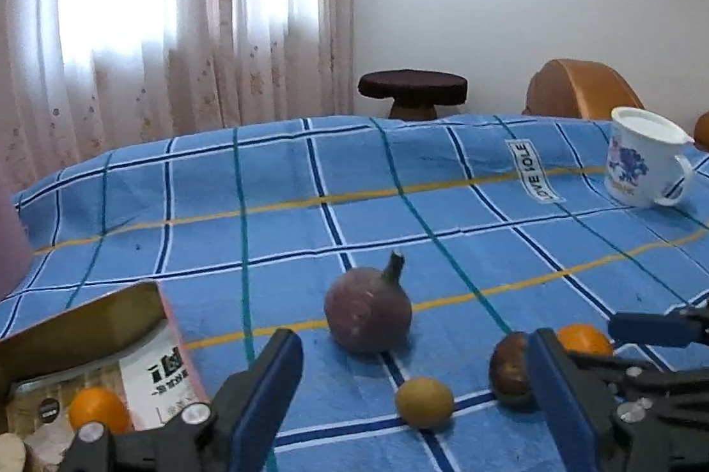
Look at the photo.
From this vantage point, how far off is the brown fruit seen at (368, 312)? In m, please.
The z-distance from the camera to the brown fruit seen at (368, 312) is 0.199 meters.
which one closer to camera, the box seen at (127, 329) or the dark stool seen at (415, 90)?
Of the box seen at (127, 329) and the dark stool seen at (415, 90), the lower depth value goes to the box.
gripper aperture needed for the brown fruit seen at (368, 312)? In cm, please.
The real width of the brown fruit seen at (368, 312) is roughly 4.6 centimeters.
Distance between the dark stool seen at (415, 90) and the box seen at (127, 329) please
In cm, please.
In the real scene, the dark stool seen at (415, 90) and the box seen at (127, 329) are separated by 194.5 centimeters, point to point.
